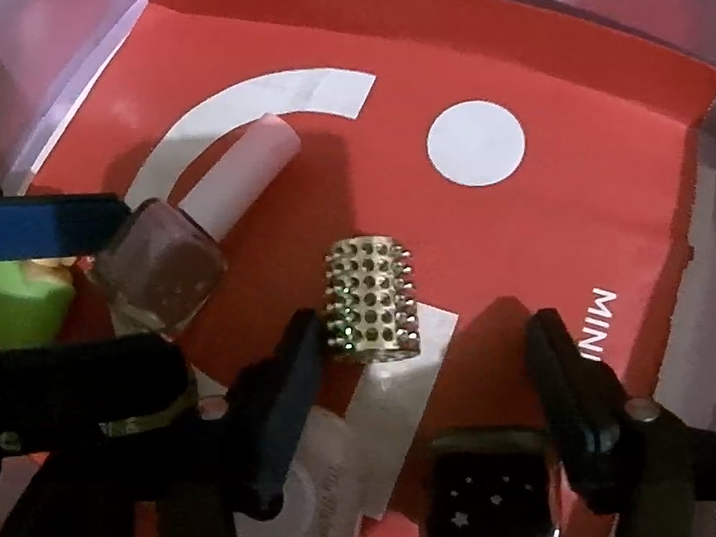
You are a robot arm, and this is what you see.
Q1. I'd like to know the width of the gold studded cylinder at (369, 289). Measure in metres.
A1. 0.023m

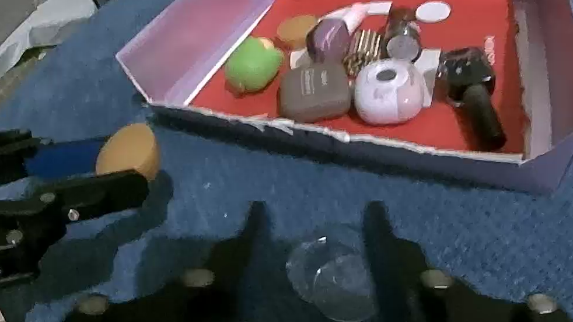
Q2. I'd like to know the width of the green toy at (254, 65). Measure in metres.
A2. 0.047m

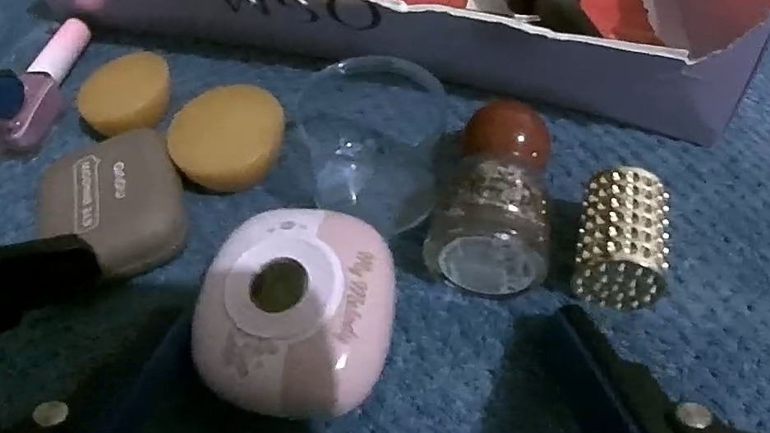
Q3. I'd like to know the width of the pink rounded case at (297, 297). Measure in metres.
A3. 0.043m

